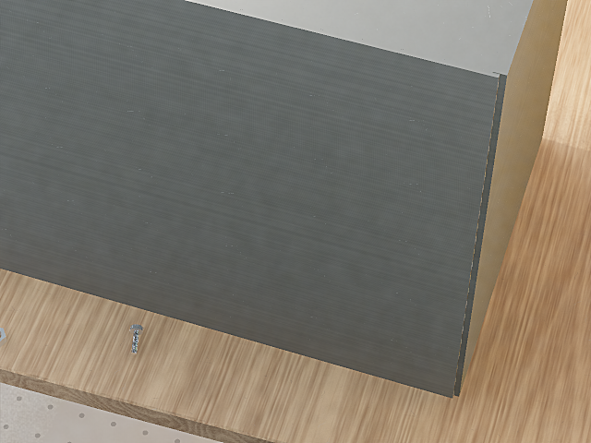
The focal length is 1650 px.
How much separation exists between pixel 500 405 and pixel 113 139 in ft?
1.380

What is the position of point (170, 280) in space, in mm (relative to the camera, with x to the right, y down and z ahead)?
(-110, 52, 1459)

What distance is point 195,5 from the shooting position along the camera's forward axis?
3.786 ft

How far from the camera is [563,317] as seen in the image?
150.9 cm

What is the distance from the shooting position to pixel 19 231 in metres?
1.478

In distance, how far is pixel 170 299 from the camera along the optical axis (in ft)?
4.874

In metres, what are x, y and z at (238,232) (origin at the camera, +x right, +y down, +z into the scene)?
(-0.047, 0.009, 1.362)

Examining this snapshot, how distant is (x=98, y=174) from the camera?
4.474 feet

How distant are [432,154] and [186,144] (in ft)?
0.674

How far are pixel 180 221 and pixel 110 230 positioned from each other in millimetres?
80

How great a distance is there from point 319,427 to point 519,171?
28.5cm

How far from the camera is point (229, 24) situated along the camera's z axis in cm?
115.8

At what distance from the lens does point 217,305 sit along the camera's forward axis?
146.7cm

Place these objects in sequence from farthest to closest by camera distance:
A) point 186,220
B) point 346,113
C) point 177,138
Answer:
point 186,220
point 177,138
point 346,113

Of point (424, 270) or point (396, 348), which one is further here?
point (396, 348)

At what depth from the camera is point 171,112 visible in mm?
1262

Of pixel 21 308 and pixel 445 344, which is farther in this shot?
pixel 21 308
